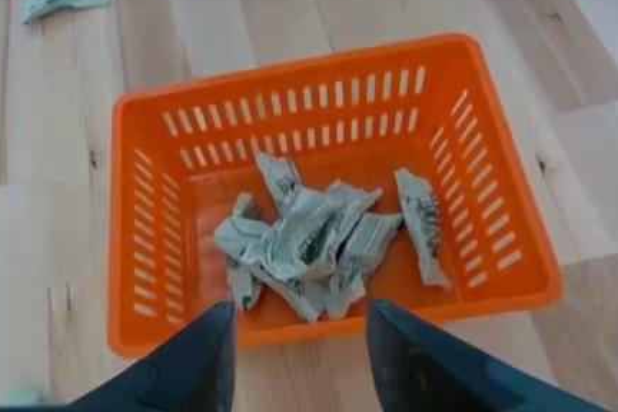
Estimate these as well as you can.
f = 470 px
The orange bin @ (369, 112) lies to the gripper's right.
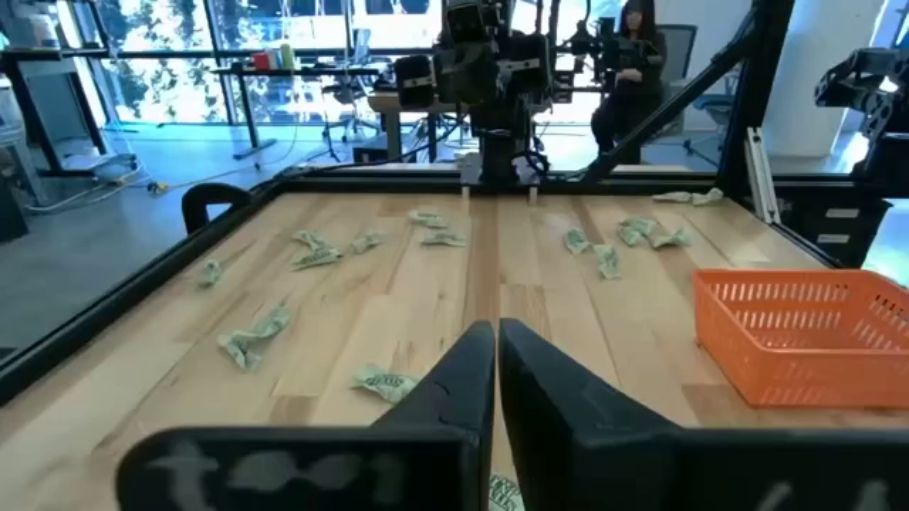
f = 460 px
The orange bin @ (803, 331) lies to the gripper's right.
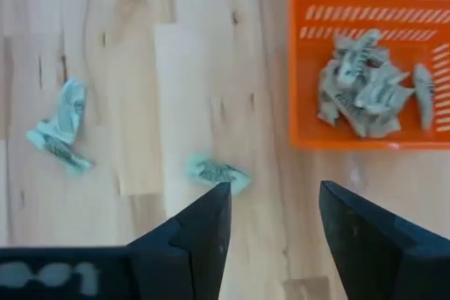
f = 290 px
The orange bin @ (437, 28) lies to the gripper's right.
